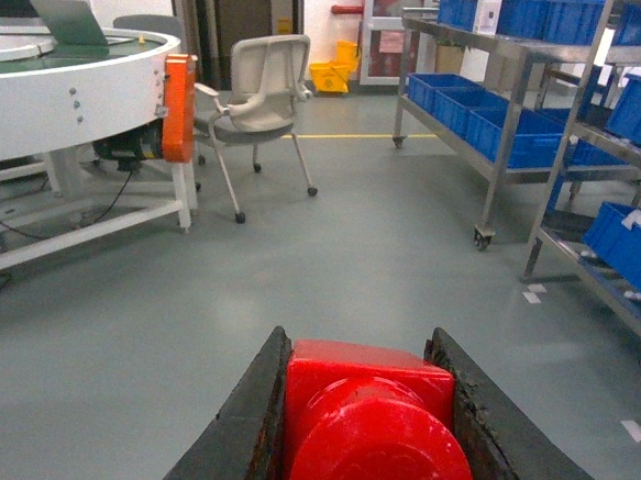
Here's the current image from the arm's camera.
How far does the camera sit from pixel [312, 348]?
Roughly 8.9 cm.
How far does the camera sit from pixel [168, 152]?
Roughly 179.0 cm.
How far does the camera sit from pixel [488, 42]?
Roughly 195.7 cm.
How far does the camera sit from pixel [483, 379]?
Roughly 8.0 cm.
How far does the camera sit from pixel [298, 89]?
Roughly 219.4 cm.
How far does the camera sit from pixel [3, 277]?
Roughly 182.6 cm.
